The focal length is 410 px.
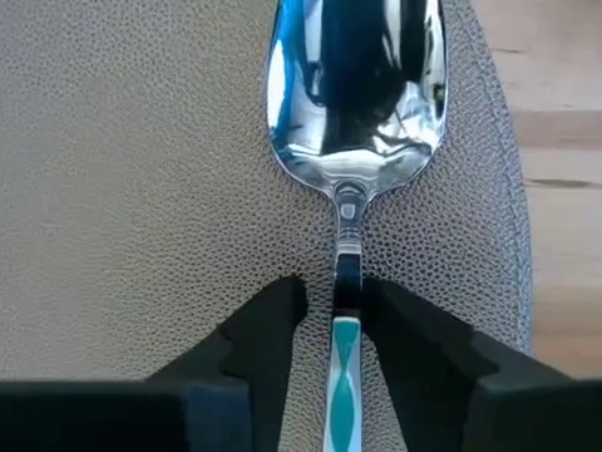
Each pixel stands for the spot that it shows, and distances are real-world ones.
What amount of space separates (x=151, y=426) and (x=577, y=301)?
4.31 inches

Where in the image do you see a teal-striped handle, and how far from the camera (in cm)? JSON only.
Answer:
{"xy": [345, 364], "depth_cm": 9.8}

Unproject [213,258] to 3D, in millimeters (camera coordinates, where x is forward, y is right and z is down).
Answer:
(110, -24, 9)

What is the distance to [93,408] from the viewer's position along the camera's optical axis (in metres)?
0.033

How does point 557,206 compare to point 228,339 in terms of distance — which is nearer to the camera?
point 228,339

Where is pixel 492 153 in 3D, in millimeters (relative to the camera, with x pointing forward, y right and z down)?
(100, 47, -18)

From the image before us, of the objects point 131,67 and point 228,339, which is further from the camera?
point 131,67

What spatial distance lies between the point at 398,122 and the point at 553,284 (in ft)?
0.192

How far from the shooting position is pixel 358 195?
0.323 feet

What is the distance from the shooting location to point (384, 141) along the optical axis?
9.6 centimetres

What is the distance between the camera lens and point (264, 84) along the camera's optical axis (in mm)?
104

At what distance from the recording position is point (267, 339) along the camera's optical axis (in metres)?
0.069

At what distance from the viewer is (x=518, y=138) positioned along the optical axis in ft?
0.335

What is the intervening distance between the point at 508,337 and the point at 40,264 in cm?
13.0

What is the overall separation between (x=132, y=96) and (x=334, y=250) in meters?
0.068

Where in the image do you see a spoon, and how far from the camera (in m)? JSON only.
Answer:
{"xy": [354, 88], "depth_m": 0.095}

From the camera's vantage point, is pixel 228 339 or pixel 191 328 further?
pixel 191 328

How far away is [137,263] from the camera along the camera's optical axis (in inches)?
4.43

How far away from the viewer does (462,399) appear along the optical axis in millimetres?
60
